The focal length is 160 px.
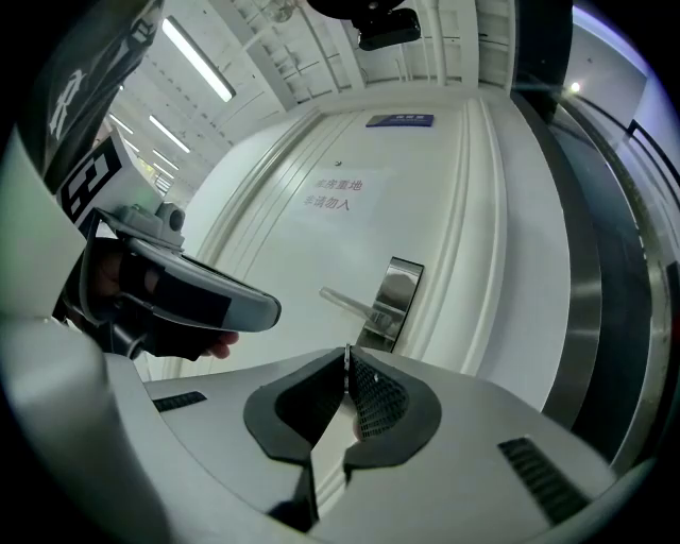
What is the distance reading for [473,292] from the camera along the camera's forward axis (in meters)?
0.217

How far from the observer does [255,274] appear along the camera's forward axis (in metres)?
0.482

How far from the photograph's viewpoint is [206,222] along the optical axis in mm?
759

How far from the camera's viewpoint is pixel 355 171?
48.7 centimetres

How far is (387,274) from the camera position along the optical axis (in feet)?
1.071

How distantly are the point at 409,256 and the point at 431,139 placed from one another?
1.550 ft

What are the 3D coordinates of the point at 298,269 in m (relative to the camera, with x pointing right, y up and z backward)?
(-0.122, 0.002, -0.424)

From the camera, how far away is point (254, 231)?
1.874 ft

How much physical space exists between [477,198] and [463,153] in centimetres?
20.0

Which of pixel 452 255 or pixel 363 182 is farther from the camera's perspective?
pixel 363 182

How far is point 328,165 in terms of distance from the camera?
0.555 meters

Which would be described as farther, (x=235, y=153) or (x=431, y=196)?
(x=235, y=153)

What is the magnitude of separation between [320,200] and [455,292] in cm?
45.1

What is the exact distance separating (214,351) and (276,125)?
1659 millimetres

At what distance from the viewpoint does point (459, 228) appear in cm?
27.3

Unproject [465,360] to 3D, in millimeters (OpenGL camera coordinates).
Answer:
(181, -134, -184)

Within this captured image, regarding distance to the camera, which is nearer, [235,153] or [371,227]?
[371,227]
